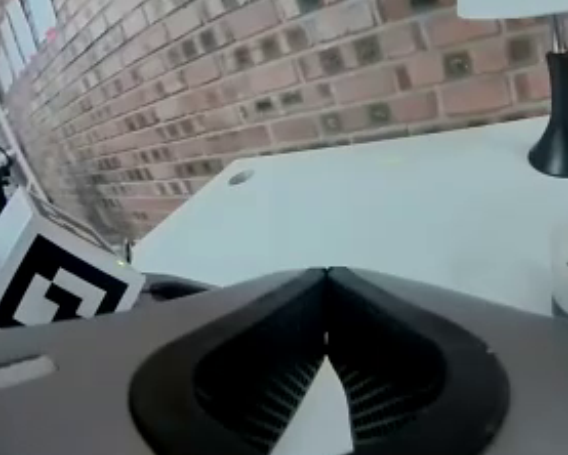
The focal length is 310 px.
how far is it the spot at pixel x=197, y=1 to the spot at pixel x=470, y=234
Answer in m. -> roughly 0.643 m
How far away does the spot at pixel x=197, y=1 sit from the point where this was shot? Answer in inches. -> Close to 20.3 in.
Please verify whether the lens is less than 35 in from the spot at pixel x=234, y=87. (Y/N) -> Y.
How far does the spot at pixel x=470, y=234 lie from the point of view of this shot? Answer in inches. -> Its depth is about 11.2 in.
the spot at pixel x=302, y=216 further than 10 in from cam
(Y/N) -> Y.
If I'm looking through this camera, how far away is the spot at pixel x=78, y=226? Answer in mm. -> About 174 mm.
